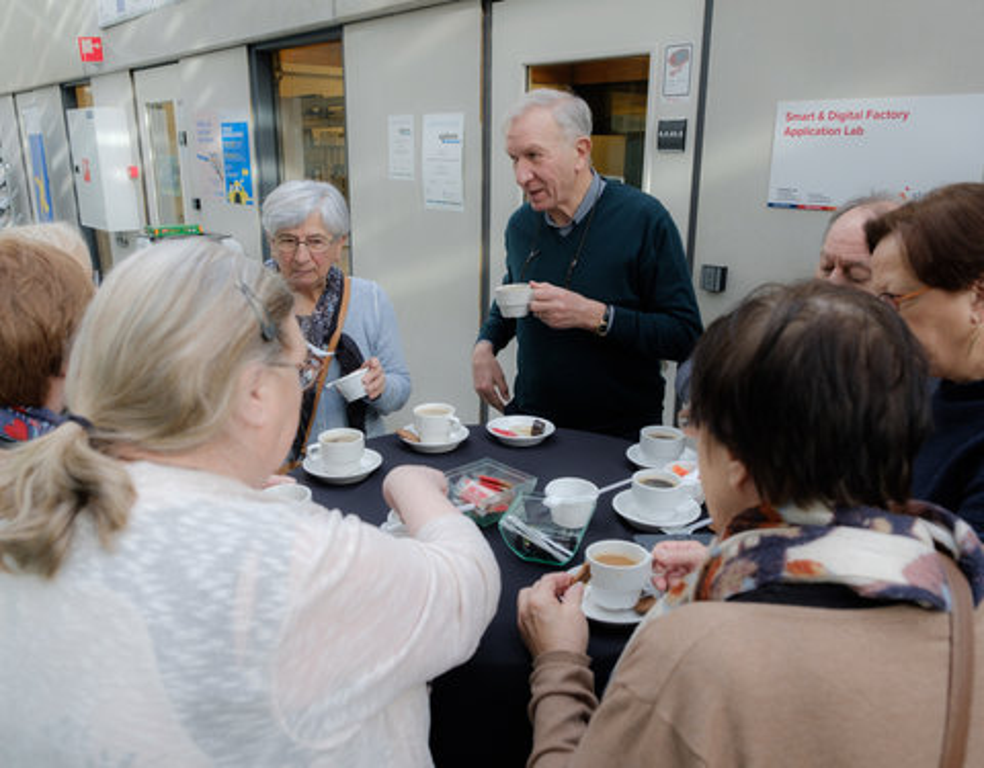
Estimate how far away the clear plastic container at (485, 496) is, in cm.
152.1
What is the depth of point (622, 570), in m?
1.162
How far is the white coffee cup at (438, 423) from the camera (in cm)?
184.4
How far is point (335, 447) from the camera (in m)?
1.660
